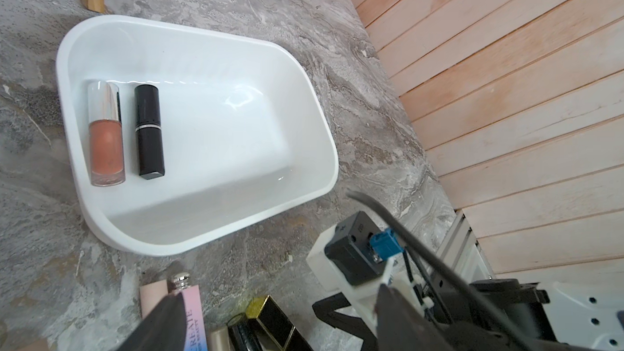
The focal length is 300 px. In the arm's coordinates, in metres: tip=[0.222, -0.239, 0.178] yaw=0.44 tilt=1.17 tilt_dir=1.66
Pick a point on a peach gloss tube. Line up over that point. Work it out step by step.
Peach gloss tube: at (105, 137)
Where the gripper would land: (129, 323)
Error right in the picture: about -0.051 m
Error up in the picture: about 0.107 m
Picture right, in the arm's axes = (cos(yaw), sin(yaw)) = (cos(0.44), sin(0.44)) = (0.905, 0.426)
Picture up, in the arm's axes = (-sin(yaw), cos(yaw)) = (-0.426, 0.905)
Move = error right * picture right + error up * picture up = -0.051 * (0.905, 0.426) + 0.107 * (-0.426, 0.905) = (-0.092, 0.075) m
New position = tip + move = (0.222, -0.239) + (-0.092, 0.075) = (0.130, -0.164) m
Distance to move = sqrt((-0.092)^2 + 0.075^2) = 0.119 m
Lined up to begin with (within 0.02 m)? 0.119 >= 0.02, so no
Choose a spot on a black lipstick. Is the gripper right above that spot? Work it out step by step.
Black lipstick: at (147, 133)
Where the gripper would land: (129, 323)
Error right in the picture: about -0.024 m (as if seen from straight overhead; perspective puts the point's pixel right of the landing spot)
Error up in the picture: about 0.122 m
Picture right, in the arm's axes = (cos(yaw), sin(yaw)) = (cos(0.44), sin(0.44)) = (0.905, 0.426)
Picture up, in the arm's axes = (-sin(yaw), cos(yaw)) = (-0.426, 0.905)
Move = error right * picture right + error up * picture up = -0.024 * (0.905, 0.426) + 0.122 * (-0.426, 0.905) = (-0.074, 0.100) m
New position = tip + move = (0.222, -0.239) + (-0.074, 0.100) = (0.148, -0.139) m
Distance to move = sqrt((-0.074)^2 + 0.100^2) = 0.124 m
Lined up (within 0.02 m)? 0.124 >= 0.02, so no
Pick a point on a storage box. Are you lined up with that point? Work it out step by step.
Storage box: at (230, 137)
Where the gripper would land: (129, 323)
Error right in the picture: about 0.059 m
Error up in the picture: about 0.161 m
Picture right, in the arm's axes = (cos(yaw), sin(yaw)) = (cos(0.44), sin(0.44)) = (0.905, 0.426)
Picture up, in the arm's axes = (-sin(yaw), cos(yaw)) = (-0.426, 0.905)
Move = error right * picture right + error up * picture up = 0.059 * (0.905, 0.426) + 0.161 * (-0.426, 0.905) = (-0.015, 0.171) m
New position = tip + move = (0.222, -0.239) + (-0.015, 0.171) = (0.207, -0.068) m
Distance to move = sqrt((-0.015)^2 + 0.171^2) = 0.172 m
Lined up (within 0.02 m)? 0.172 >= 0.02, so no
